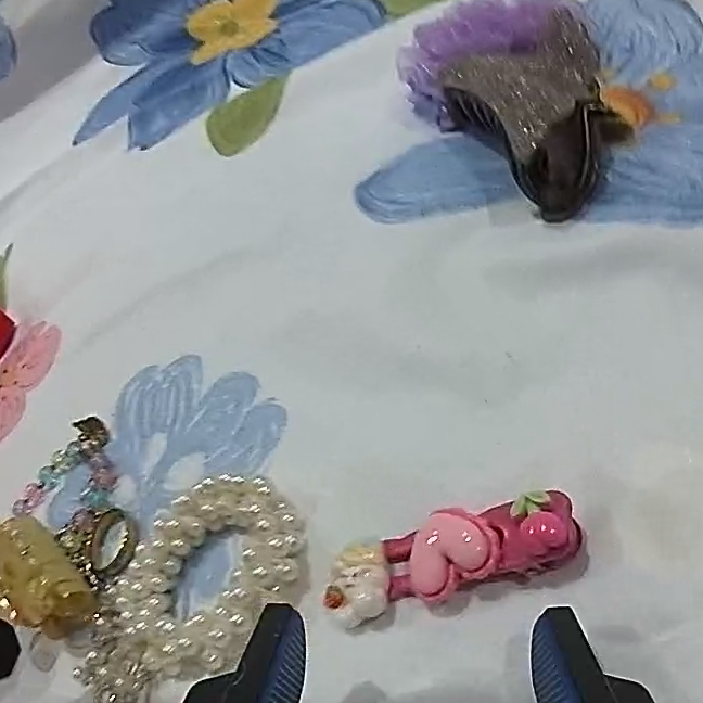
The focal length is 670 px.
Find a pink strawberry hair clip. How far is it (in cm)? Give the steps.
Location: (533, 535)
Edge pixels: (436, 511), (459, 589)
Size in pixels = sqrt((459 - 436)**2 + (589 - 511)**2) = 81 px
Real size ~ 1.7 cm
Depth = focal length * real size / size in pixels = 670 * 1.7 / 81 = 14.1 cm
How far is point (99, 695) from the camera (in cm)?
17.3
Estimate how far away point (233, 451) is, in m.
0.200
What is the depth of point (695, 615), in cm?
11.3
